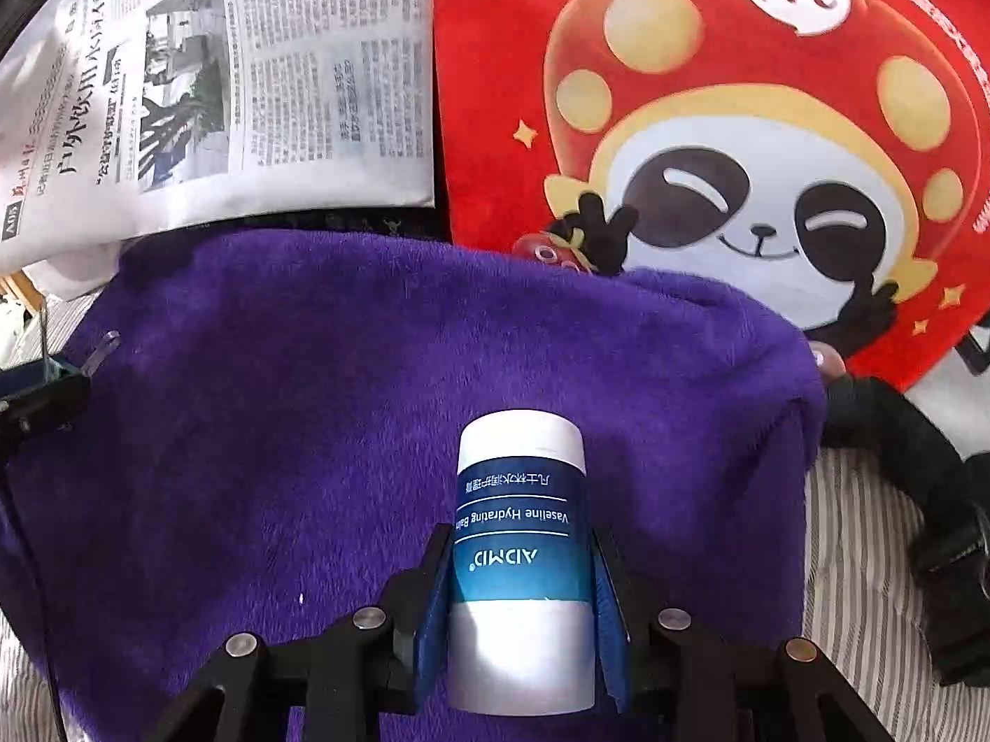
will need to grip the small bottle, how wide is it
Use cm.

Best guess: 3.2 centimeters.

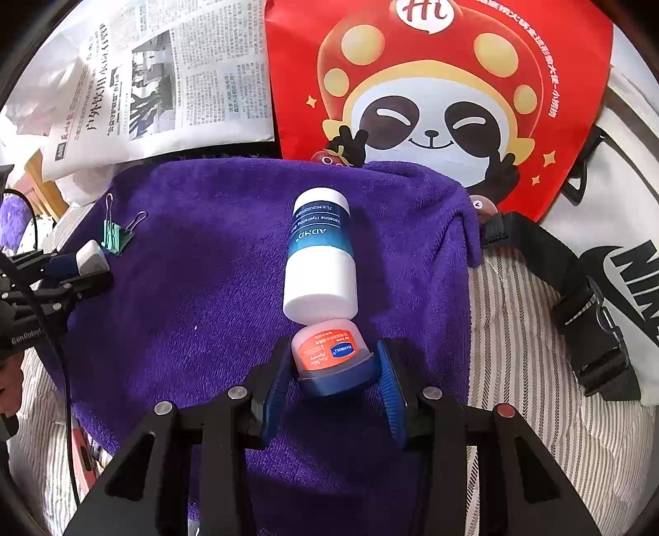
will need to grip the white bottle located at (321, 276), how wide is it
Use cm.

Best guess: 3.2 centimeters.

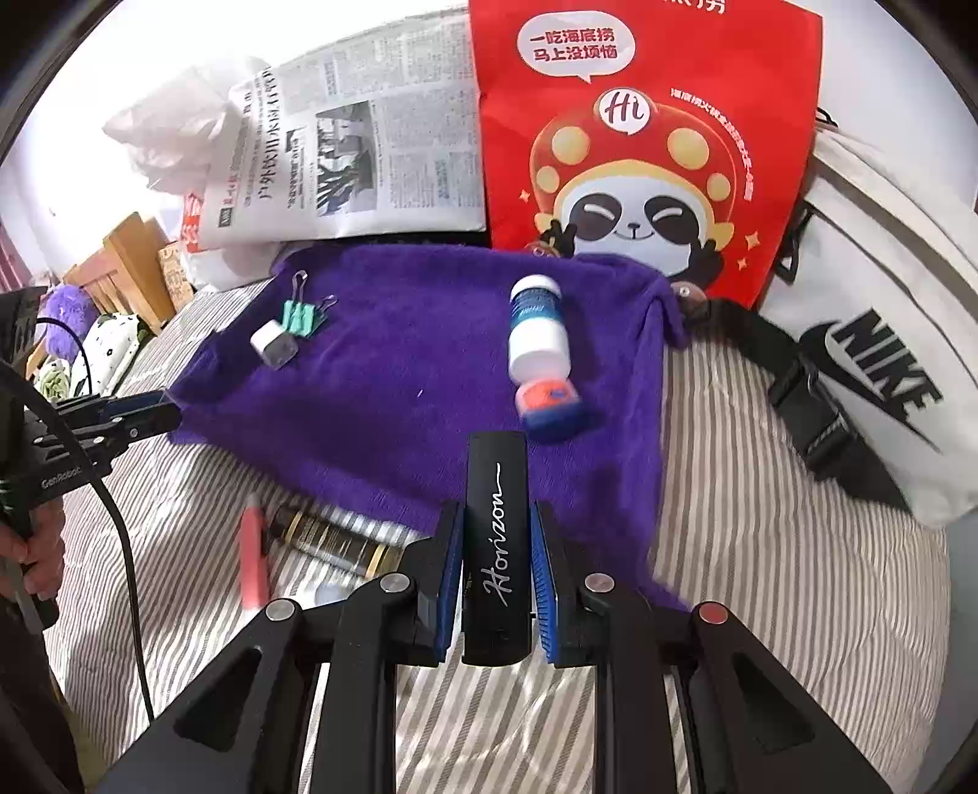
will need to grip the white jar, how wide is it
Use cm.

Best guess: 3.2 centimeters.

